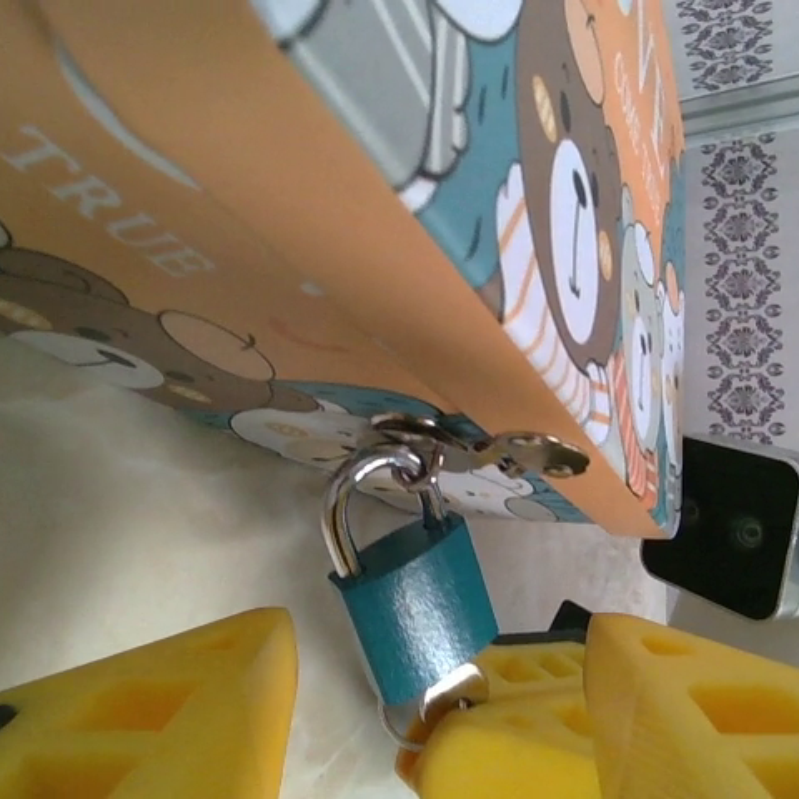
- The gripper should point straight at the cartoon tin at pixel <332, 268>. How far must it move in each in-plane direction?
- left by 10 millimetres; up by 58 millimetres
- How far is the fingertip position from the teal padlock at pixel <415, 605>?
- 16 millimetres
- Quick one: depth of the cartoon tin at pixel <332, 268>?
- 57 millimetres
